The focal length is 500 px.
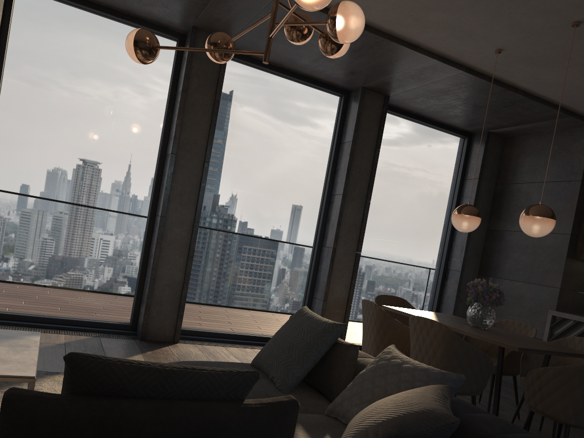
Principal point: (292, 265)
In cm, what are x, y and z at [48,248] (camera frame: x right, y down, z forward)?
(-226, -15, 467)

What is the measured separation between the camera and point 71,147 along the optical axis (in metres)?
4.66

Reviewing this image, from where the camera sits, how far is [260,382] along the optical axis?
8.95ft

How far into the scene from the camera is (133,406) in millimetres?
1276

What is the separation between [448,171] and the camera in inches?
258

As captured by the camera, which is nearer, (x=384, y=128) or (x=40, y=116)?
(x=40, y=116)

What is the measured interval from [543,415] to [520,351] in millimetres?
407

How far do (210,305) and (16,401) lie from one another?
13.9 ft

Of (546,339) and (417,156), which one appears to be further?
(417,156)

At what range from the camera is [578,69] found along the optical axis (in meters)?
4.31

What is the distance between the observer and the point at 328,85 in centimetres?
565

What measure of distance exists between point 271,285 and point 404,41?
110 inches

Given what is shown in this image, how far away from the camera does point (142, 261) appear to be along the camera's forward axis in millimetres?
5004

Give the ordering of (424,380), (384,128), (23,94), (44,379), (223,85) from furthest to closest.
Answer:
1. (384,128)
2. (223,85)
3. (23,94)
4. (44,379)
5. (424,380)

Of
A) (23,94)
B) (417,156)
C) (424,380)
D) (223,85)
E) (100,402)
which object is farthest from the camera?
(417,156)

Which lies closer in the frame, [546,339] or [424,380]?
[424,380]

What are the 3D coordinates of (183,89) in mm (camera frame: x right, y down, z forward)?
(-1022, -1655, 4737)

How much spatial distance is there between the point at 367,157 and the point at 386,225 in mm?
956

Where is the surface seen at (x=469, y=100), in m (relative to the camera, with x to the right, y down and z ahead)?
(1.90, -1.76, 5.38)

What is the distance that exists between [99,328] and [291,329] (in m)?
2.72

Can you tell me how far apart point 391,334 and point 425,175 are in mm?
3277

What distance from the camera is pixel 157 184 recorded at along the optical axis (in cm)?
498

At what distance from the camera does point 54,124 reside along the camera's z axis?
458 cm
